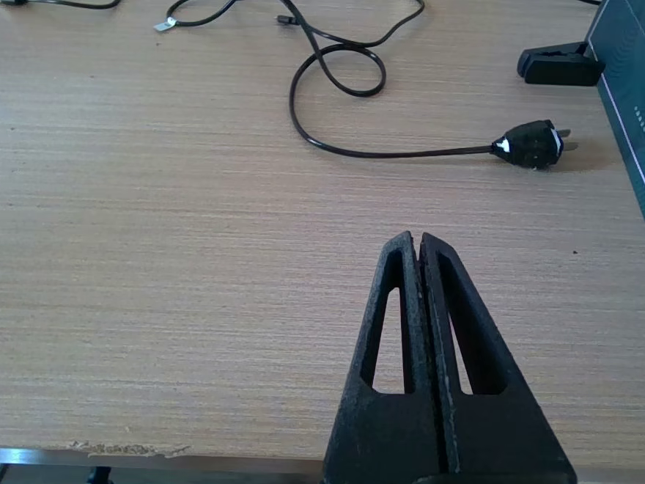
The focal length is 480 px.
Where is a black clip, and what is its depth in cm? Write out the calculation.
Pixel: (559, 64)
Opposite edges: (518, 63), (605, 63)
Size in the image = 605 - 518 = 87 px
Actual size ~ 6.4 cm
Depth = focal length * actual size / size in the image = 480 * 6.4 / 87 = 35.3 cm
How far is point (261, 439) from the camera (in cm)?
22.3
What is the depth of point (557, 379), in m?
0.246
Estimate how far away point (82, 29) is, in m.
0.394
